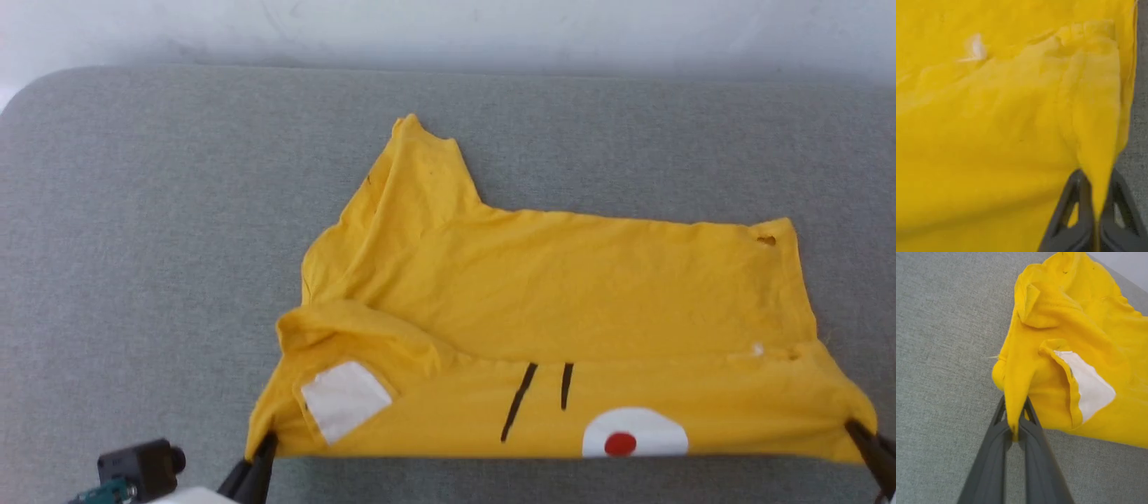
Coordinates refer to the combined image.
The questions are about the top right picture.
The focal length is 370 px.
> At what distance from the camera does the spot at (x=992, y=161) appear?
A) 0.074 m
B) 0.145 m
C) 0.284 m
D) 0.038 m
B
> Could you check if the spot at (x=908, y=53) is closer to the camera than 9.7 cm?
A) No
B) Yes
A
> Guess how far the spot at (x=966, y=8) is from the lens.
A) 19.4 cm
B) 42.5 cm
A
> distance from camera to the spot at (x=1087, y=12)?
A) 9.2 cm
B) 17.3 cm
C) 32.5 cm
B
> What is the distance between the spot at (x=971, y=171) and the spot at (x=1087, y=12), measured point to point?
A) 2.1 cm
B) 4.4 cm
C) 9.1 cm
C
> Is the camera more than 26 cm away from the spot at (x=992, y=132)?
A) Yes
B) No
B
